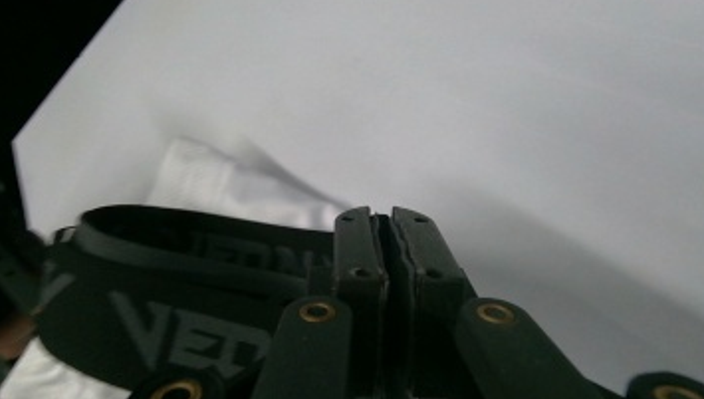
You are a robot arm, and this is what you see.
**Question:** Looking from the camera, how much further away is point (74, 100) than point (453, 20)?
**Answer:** Approximately 0.248 m.

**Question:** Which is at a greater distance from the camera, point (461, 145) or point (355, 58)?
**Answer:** Point (355, 58).

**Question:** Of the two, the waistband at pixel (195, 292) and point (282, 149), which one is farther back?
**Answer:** Point (282, 149).

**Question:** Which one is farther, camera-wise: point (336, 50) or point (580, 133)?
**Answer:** Point (336, 50).

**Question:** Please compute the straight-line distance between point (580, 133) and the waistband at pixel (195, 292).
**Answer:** Approximately 0.125 m.

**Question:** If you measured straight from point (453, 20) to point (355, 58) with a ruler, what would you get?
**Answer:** Approximately 0.051 m.

